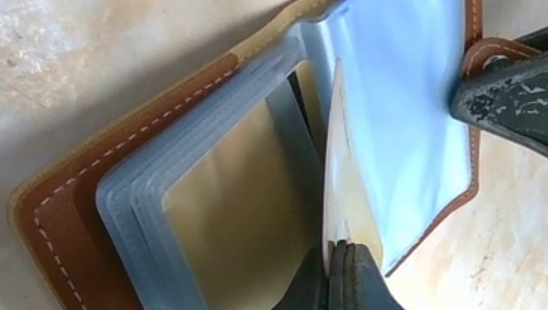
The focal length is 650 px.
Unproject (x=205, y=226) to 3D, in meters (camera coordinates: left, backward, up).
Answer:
(0.014, -0.142, -0.016)

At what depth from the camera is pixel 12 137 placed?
0.12 metres

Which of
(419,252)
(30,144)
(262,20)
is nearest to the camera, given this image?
(30,144)

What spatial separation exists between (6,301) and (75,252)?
0.02 m

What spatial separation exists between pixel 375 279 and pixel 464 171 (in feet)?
0.44

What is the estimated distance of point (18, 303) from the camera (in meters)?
0.13

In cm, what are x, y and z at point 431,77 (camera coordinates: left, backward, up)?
(-5.0, -20.3, 2.5)

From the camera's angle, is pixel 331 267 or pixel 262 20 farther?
pixel 262 20

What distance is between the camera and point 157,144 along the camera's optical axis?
5.15 inches

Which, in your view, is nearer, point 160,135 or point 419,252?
point 160,135

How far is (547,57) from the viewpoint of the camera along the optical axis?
0.635ft

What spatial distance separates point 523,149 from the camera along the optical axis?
0.29m

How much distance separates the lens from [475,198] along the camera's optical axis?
10.43 inches

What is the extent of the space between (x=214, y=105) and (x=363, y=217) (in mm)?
62

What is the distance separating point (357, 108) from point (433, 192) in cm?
6.0

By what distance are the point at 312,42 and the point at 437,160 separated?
0.08m

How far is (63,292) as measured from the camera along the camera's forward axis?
0.13 meters

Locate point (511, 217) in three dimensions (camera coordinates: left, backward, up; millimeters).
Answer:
(-113, -297, -30)

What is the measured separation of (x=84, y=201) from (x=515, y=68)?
0.457 ft

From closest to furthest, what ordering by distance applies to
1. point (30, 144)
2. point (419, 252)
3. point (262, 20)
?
1. point (30, 144)
2. point (262, 20)
3. point (419, 252)

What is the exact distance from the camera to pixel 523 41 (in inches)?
8.36

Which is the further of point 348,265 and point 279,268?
point 279,268

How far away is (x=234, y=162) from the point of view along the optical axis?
148 millimetres
